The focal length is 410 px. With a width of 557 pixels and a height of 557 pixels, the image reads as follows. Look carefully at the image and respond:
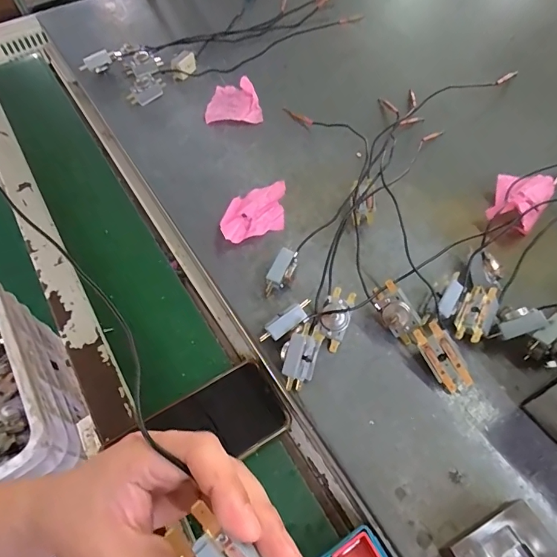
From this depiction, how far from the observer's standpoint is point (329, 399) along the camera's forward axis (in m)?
0.362

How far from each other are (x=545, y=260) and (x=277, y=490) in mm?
345

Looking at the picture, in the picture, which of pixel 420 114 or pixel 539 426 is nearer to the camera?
pixel 539 426

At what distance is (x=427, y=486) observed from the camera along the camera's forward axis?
0.321m

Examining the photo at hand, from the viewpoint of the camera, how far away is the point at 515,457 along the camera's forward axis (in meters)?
0.330

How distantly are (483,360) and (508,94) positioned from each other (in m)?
0.436

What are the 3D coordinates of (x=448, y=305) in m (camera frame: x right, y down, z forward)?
(0.158, 0.026, 0.378)

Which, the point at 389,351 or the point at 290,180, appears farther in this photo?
the point at 290,180

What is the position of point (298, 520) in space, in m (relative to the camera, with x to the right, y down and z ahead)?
(0.017, 0.202, 0.340)

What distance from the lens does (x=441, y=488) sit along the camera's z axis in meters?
0.320

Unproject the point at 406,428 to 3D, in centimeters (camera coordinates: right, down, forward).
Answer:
(10.9, 12.7, 34.5)

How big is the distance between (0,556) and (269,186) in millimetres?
398

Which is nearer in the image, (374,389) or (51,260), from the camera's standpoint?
(374,389)

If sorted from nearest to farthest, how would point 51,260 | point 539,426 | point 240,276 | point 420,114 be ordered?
point 539,426 → point 240,276 → point 51,260 → point 420,114

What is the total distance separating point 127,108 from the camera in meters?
0.599

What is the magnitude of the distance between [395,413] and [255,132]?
403 millimetres

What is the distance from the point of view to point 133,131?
57.6 cm

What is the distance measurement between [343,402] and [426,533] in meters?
0.111

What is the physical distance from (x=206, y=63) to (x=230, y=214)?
35.3 centimetres

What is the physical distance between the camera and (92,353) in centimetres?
42.5

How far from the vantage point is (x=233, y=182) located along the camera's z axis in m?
0.505

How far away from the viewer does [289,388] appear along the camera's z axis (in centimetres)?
35.3

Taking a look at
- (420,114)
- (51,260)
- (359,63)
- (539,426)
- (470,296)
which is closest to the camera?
(539,426)
